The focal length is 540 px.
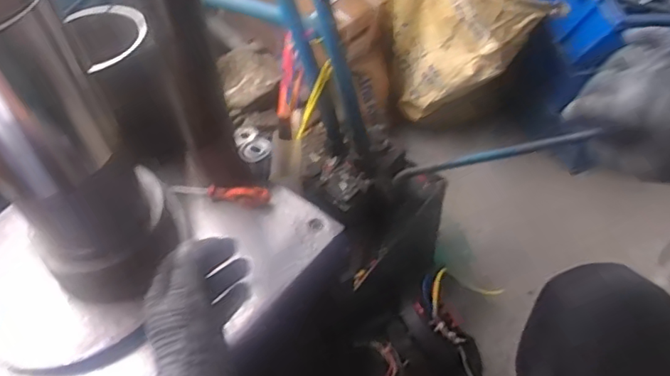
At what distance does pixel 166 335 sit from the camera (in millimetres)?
430

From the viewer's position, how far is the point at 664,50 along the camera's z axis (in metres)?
0.457

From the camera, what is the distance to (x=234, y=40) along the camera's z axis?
1.207m

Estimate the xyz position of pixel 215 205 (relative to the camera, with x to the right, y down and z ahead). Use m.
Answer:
(-0.156, 0.022, 0.700)

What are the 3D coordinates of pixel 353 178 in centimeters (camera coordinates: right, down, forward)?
(2.7, -1.7, 83.6)

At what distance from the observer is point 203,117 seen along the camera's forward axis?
0.621 metres

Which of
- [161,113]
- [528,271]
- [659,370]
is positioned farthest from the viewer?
[528,271]

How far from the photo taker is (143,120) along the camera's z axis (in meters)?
0.735

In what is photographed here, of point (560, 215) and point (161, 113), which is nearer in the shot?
point (161, 113)

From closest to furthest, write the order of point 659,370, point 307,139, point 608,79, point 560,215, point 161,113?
point 608,79 < point 659,370 < point 161,113 < point 307,139 < point 560,215

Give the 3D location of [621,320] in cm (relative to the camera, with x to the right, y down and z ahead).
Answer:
(29.1, 13.3, 57.6)

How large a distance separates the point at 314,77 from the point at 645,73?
1.411 feet

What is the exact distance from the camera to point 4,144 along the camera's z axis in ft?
1.437

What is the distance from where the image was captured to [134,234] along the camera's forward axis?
0.565 meters

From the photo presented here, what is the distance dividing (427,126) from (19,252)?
971 millimetres

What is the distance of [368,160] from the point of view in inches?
33.51

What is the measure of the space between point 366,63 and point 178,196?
716 millimetres

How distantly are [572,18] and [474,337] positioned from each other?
649mm

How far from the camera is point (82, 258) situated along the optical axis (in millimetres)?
533

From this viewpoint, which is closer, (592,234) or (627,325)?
(627,325)

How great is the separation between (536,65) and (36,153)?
3.177ft

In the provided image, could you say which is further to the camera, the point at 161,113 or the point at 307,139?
the point at 307,139

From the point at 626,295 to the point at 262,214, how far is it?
416 millimetres
